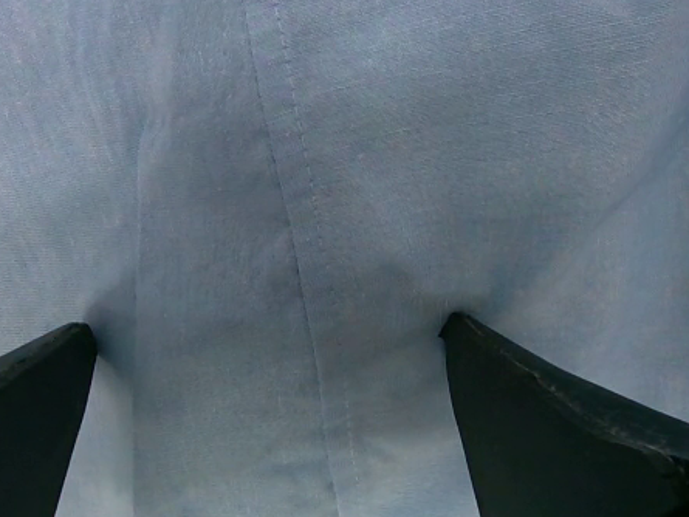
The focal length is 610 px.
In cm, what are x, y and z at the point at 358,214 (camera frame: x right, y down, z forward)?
(0.3, -1.0, 13.7)

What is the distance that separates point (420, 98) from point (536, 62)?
2.5 cm

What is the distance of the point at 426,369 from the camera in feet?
0.512

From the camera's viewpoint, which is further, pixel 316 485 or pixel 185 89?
pixel 316 485

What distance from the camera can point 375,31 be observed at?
0.415 feet

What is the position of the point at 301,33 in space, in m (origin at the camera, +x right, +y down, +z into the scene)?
(-0.009, -0.046, 0.126)

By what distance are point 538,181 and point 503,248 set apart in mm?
17

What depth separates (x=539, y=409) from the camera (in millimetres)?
98

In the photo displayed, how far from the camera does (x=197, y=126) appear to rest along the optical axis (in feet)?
0.424

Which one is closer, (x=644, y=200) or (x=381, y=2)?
(x=381, y=2)

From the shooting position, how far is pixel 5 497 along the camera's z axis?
99mm

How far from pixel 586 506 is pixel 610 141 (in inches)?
3.32

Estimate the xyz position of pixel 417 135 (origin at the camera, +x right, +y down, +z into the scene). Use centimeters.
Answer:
(1.6, -2.7, 13.4)

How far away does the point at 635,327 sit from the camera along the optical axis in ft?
0.522

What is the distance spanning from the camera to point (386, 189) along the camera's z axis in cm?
13.7

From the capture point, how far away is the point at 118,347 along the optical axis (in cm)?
14.5

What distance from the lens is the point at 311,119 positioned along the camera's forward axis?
131 mm

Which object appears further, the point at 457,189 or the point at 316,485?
the point at 316,485

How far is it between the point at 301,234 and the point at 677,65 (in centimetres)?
8.7

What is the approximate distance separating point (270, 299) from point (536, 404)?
2.58 inches
